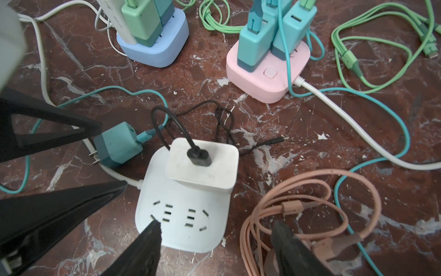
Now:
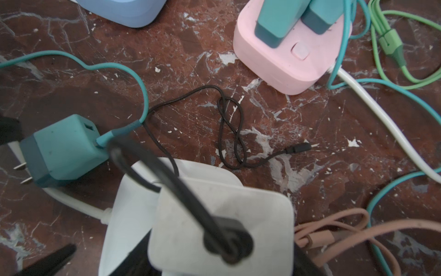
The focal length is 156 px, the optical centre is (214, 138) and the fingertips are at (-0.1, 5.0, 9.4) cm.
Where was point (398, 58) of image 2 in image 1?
[356, 71]
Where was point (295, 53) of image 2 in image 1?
[266, 74]
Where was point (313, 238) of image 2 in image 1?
[285, 205]
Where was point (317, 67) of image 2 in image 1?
[283, 82]
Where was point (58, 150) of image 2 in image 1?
[114, 143]
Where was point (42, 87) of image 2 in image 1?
[104, 108]
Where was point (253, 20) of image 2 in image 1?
[236, 56]
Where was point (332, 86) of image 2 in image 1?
[299, 95]
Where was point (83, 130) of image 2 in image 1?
[129, 131]
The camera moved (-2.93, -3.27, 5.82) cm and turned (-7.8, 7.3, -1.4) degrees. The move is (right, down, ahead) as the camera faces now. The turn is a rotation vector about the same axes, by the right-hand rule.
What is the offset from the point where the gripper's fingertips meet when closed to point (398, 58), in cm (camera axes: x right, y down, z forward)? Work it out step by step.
Match in image 1: (356, 71)
Lens distortion: small
Without the rotation = (356, 71) rotated by (7.8, -7.3, 1.4) degrees = (333, 56)
Disparity in x = 333 - 398 = -65 px
Pixels from centre = 333 - 214 = 119 px
Depth = (focal length * move right - pixels from centre * move ahead) / disparity = (156 * (-2.93) - 119 * 5.82) / (-65) = (-457.08 - 692.58) / (-65) = -1149.66 / (-65) = 17.7 cm
Right of the camera: about 20.9 cm
Down from the camera: about -8.5 cm
Offset = (right, down, depth) - fingertips = (20.9, -8.5, 17.7) - (-0.1, 5.0, 9.4) = (21.0, -13.5, 8.3) cm
Is that point where the fingertips would close? no
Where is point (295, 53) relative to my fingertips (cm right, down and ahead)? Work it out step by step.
Match in image 1: (266, 74)
Lens distortion: small
Without the rotation = (266, 74) rotated by (7.8, -7.3, 1.4) degrees = (249, 52)
Disparity in x = 249 - 295 = -46 px
Pixels from centre = 249 - 214 = 35 px
Depth = (focal length * move right - pixels from centre * move ahead) / disparity = (156 * (-2.93) - 35 * 5.82) / (-46) = (-457.08 - 203.7) / (-46) = -660.78 / (-46) = 14.4 cm
Right of the camera: about 7.4 cm
Down from the camera: about -7.4 cm
Offset = (right, down, depth) - fingertips = (7.4, -7.4, 14.4) - (-0.1, 5.0, 9.4) = (7.5, -12.4, 5.0) cm
Is that point where the fingertips would close? no
